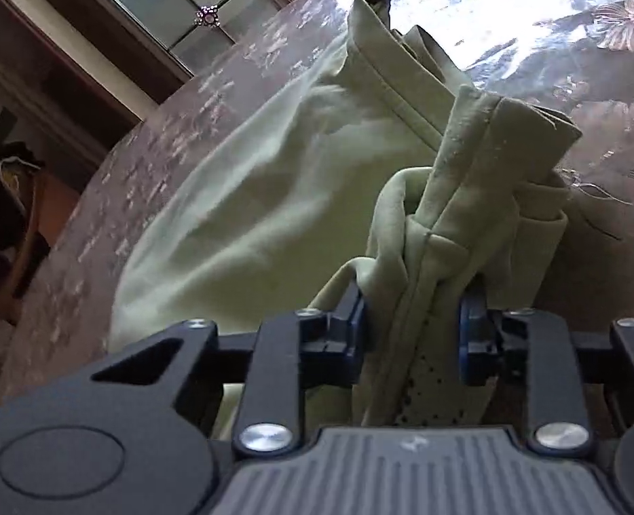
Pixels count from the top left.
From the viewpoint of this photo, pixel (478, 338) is 100 millimeters away.
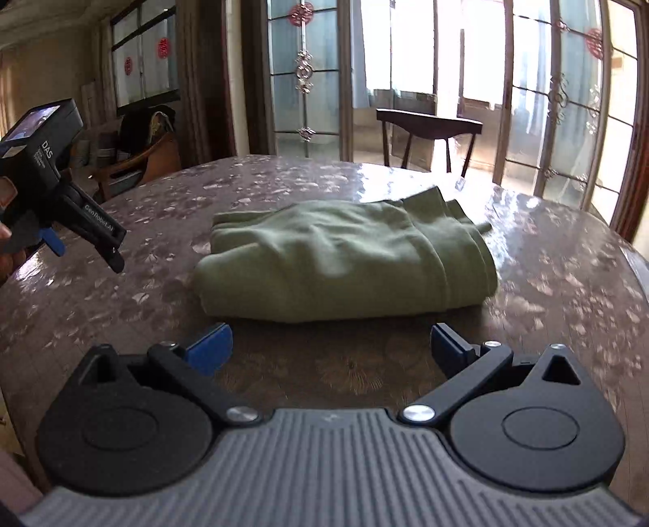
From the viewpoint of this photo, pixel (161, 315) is 271 millimeters away.
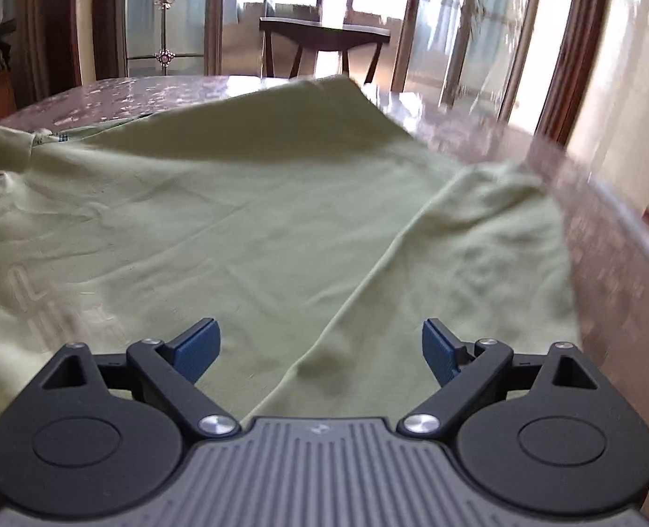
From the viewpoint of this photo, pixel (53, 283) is 196 millimeters away.
